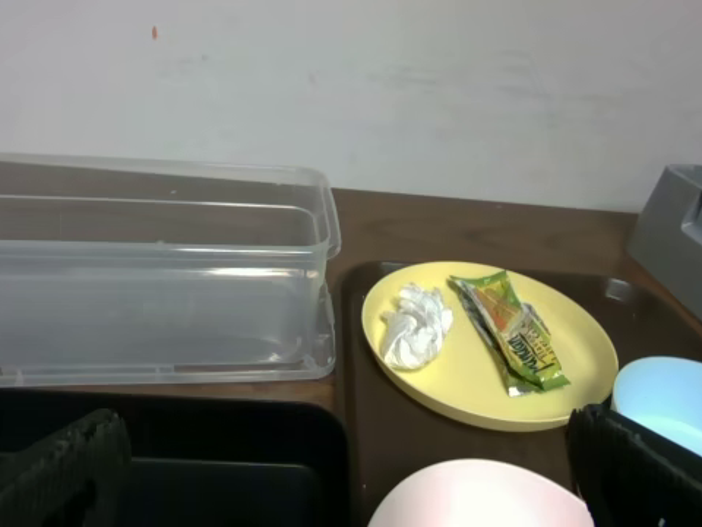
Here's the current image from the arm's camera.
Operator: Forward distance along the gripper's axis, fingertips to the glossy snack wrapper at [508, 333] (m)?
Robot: 0.227m
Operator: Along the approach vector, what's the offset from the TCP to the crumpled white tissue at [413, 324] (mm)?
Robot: 216mm
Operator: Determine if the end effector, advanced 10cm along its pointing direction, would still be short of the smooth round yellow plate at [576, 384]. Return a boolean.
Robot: true
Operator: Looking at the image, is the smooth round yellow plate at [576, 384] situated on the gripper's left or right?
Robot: right
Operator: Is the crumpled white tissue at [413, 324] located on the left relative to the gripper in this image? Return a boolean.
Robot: false
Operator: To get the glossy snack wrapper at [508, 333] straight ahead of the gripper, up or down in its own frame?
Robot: down
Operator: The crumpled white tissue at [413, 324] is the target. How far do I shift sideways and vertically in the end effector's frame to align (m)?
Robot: right: 0.048m and down: 0.116m
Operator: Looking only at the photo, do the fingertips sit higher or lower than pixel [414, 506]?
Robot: higher
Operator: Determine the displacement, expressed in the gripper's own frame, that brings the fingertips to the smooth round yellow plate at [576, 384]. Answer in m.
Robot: right: 0.161m, down: 0.147m and forward: 0.188m
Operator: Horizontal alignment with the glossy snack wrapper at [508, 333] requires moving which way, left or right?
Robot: right
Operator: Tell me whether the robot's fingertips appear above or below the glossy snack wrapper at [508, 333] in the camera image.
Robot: below
